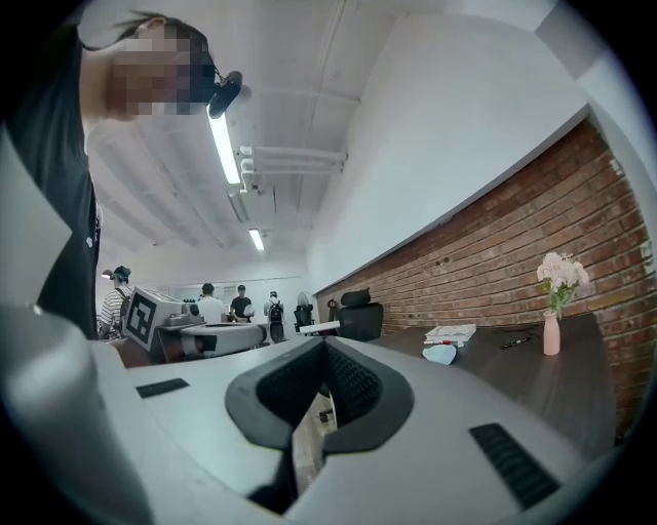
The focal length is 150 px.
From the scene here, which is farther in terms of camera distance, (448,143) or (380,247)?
(380,247)

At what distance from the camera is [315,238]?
395.8cm

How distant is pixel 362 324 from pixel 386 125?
1.813m

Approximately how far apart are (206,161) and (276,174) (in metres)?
1.219

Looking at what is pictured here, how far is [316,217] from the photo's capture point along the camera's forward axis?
3737mm

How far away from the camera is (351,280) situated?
93.57 inches

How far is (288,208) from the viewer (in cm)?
336.6

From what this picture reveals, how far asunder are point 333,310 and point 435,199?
2985mm

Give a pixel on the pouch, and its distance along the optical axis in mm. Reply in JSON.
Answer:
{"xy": [441, 353], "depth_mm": 476}

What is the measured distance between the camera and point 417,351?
0.664 m

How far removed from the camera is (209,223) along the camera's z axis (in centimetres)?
341.7

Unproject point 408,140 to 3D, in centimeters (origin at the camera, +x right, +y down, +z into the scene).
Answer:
(56.9, -84.0, 85.9)

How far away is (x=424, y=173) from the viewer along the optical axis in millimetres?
805

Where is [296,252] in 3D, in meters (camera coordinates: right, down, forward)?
(-1.067, -0.250, 5.249)

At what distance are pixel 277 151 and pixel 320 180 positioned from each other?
115.0cm

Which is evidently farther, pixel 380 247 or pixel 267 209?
pixel 267 209

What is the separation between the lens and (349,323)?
4.977 feet

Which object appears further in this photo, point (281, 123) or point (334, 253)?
point (334, 253)
